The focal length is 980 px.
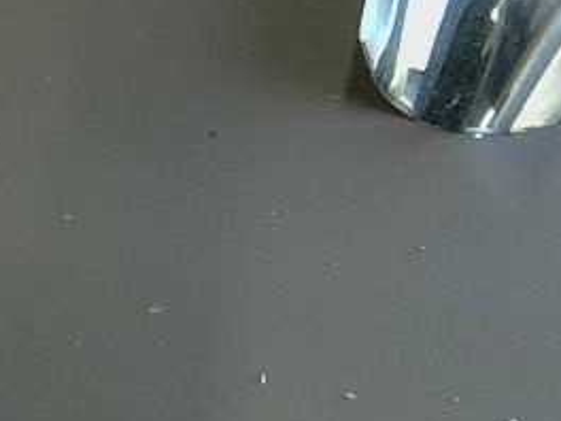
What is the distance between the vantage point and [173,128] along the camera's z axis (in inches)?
13.10

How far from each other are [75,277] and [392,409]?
0.373ft

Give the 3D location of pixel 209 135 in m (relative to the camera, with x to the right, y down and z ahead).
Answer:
(-0.024, -0.026, 0.333)

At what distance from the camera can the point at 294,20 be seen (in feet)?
1.101

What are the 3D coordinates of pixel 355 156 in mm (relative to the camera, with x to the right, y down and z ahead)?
(25, -18, 334)

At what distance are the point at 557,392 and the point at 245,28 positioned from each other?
6.19 inches

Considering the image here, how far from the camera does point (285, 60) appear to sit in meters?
0.335

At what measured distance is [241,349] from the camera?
0.330 meters

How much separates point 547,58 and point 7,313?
19.5 cm

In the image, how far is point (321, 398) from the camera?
331mm

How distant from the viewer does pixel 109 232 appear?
33.1 cm

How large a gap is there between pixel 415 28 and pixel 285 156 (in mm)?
59

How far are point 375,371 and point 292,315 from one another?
32 mm

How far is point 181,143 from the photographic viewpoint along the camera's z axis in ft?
1.092

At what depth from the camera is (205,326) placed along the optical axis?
330 millimetres

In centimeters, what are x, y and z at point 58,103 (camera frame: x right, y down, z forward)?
(-7.6, -3.7, 33.2)

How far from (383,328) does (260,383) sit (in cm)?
4.5

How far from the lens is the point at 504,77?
32.2 centimetres
